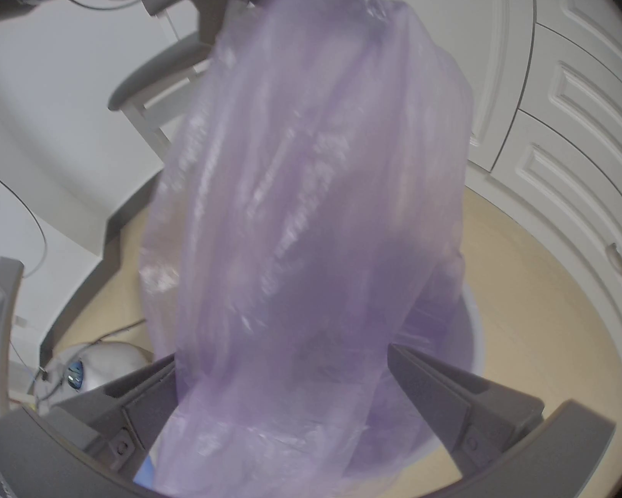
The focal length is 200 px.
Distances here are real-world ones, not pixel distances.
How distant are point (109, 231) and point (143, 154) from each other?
39.1cm

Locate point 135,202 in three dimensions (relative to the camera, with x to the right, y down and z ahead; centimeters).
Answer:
(-84.3, -23.1, 73.4)

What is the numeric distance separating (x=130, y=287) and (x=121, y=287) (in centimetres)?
7.0

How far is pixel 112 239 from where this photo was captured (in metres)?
0.640

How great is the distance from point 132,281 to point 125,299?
0.075 m

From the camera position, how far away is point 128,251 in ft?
2.113

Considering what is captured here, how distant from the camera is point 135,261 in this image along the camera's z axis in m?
0.602

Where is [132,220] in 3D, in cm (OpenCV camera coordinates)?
(-88.3, -14.6, 75.6)

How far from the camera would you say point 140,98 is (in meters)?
0.173

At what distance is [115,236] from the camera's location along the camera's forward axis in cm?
66.6

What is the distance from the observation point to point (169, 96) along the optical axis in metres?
0.192

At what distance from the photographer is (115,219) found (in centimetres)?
69.5

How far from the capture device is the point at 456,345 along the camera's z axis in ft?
0.474

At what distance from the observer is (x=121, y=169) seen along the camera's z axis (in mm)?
604

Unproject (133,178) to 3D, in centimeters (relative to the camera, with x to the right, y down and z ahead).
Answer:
(-80.1, -33.0, 66.9)
